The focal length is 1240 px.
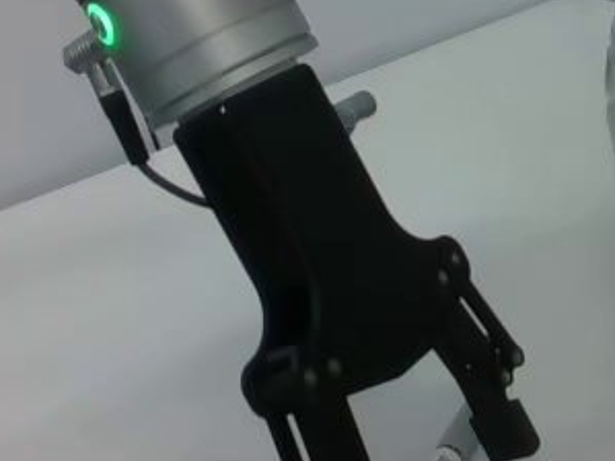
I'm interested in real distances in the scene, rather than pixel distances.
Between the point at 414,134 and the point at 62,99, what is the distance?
26.4cm

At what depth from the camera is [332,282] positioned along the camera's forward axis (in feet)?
1.169

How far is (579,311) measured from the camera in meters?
0.537

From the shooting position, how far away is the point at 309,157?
0.358 m

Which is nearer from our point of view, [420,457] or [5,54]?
[420,457]

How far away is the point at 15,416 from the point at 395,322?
11.61 inches

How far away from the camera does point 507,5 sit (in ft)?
3.216

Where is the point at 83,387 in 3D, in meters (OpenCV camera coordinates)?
(-0.106, 0.075, 0.612)

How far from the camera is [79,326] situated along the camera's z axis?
67.9 cm

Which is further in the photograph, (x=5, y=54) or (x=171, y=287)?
(x=5, y=54)

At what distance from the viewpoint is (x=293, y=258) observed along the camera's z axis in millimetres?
356

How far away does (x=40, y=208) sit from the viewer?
0.874 m

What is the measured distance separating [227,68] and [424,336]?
9.9cm

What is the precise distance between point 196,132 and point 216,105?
0.42 inches

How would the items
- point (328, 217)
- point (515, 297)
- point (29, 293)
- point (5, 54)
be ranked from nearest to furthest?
1. point (328, 217)
2. point (515, 297)
3. point (29, 293)
4. point (5, 54)

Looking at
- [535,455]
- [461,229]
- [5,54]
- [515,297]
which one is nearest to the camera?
[535,455]

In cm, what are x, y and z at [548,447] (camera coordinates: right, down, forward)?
(8.8, 8.0, 45.5)

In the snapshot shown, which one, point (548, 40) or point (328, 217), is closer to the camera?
point (328, 217)

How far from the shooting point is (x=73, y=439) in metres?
0.569

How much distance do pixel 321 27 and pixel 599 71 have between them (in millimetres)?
234

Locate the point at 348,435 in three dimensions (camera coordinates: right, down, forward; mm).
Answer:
(12, 58, 358)

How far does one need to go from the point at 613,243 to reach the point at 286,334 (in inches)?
10.55

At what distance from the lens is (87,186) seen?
2.923ft
